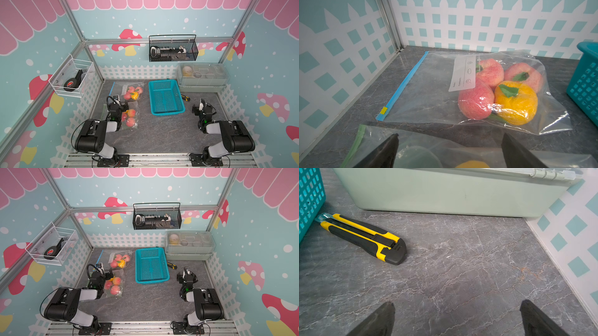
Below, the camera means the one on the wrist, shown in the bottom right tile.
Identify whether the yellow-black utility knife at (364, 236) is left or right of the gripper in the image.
Left.

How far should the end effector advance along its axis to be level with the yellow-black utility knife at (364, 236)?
Roughly 11.2 centimetres.

